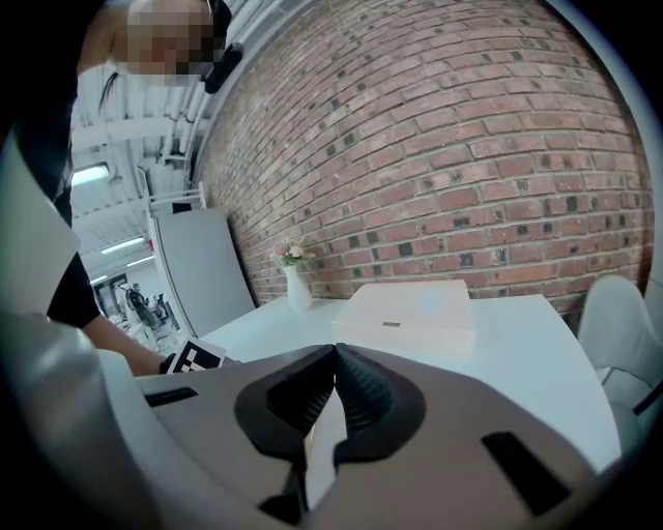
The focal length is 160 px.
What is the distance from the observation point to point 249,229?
1.041 m

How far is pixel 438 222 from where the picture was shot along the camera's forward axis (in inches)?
16.09

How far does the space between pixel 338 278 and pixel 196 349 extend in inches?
22.51

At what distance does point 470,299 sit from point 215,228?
4.961 ft

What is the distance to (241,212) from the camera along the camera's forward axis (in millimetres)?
1048

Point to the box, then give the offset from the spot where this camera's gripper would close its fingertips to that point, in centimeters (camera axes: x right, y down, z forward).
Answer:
[409,317], offset (17.8, 6.2, 21.7)

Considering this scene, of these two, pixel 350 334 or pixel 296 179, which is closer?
pixel 350 334

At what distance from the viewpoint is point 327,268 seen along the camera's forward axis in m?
0.709

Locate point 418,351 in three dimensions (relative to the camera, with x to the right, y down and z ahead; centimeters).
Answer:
(18.0, 18.3, 28.9)

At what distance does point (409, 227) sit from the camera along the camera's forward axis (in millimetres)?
463

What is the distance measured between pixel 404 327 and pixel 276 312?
26.02 inches

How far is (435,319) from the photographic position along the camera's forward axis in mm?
285

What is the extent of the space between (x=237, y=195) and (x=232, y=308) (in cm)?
87.3

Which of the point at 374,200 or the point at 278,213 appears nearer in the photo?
the point at 374,200

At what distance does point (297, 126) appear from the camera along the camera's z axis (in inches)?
22.40

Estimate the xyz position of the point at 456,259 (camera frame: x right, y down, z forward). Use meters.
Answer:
(0.371, -0.021, 0.405)

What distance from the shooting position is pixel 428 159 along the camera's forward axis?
367 millimetres

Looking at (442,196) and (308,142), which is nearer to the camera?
(442,196)
